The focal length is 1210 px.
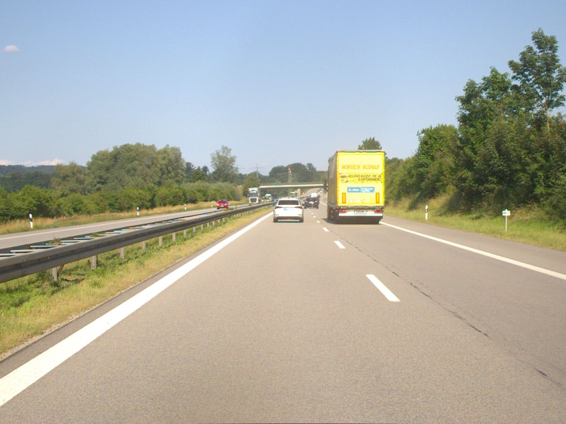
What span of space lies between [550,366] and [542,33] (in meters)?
50.3

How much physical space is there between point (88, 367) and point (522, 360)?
401cm

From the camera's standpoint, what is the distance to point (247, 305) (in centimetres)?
1681

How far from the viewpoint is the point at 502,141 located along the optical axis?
70.7m

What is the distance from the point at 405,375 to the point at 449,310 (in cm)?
598

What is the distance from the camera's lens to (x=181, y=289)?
19697mm

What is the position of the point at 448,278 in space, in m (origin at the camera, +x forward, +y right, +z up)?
(22.18, 3.03, -1.22)

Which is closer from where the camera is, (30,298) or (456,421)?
(456,421)

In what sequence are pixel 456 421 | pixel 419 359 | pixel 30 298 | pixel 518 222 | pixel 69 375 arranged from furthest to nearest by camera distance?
pixel 518 222
pixel 30 298
pixel 419 359
pixel 69 375
pixel 456 421

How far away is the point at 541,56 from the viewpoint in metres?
58.1

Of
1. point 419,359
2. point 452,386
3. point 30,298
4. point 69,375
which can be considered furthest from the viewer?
point 30,298

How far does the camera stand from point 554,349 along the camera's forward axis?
1210cm

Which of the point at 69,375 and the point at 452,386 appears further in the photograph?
the point at 69,375

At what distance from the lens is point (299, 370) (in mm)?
10646

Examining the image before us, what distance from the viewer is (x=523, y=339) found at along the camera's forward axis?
12.9 meters

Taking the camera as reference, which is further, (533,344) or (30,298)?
(30,298)

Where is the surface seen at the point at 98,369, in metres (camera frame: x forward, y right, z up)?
(10.67, -1.62, -1.37)

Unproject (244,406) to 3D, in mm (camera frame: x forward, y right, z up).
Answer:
(8917, -281, -1418)

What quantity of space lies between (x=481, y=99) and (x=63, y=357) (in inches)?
2730

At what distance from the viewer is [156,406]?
889 centimetres

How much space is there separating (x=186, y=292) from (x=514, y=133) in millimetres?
53216

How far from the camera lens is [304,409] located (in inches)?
345

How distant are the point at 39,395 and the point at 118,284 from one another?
10.8 metres
